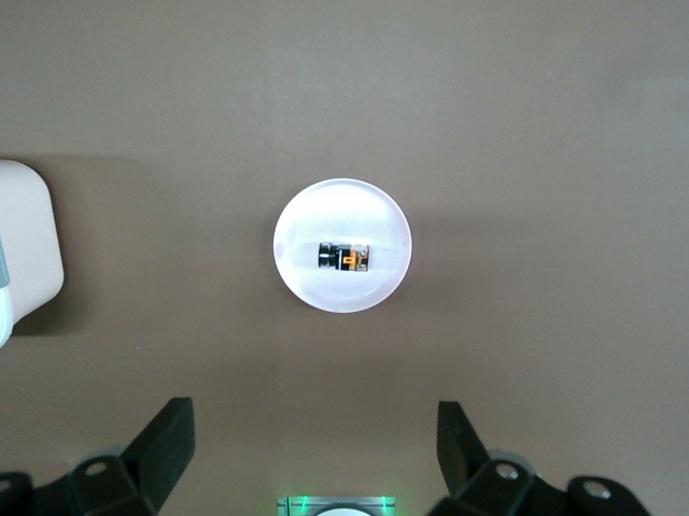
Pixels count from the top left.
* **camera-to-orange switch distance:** 55 centimeters.
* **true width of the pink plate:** 19 centimeters.
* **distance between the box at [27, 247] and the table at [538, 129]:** 65 centimeters.
